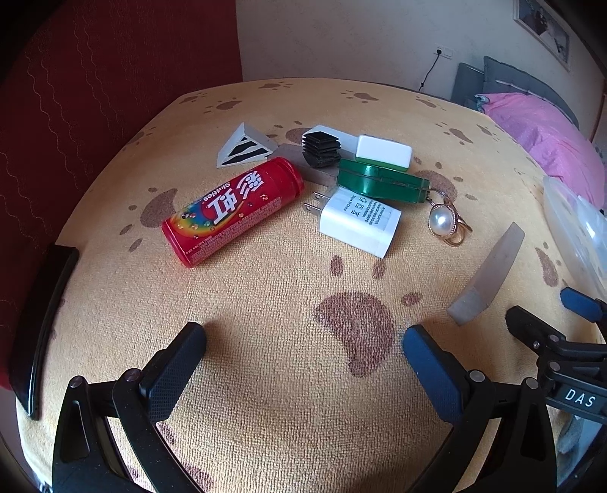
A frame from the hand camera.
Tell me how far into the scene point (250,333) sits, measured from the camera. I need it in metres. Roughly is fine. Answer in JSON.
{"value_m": 0.11}
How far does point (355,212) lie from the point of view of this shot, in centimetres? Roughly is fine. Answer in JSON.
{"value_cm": 13}
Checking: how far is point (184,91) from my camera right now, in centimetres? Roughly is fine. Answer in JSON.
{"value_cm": 44}
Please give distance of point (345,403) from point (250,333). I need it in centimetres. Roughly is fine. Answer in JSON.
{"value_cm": 6}
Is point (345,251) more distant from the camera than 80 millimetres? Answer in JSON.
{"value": true}
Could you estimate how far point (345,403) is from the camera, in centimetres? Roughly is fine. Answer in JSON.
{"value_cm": 9}
